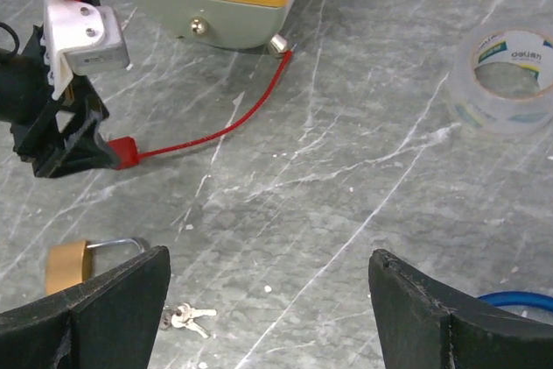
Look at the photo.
**Once the picture is given a quarter turn to the right, is the tape roll positioned higher or lower than the lock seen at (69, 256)?**
lower

**If an outpainting tool extended the scene outward past the tape roll, away from the lock, which border would grow, left or right?**
right

**With y pointing up, when moving the mouse from the lock to the tape roll, is the vertical offset positive or negative?**
positive

**If the image were displayed upside down on a monitor, which of the tape roll or the lock would a viewer see further down the screen?**
the tape roll

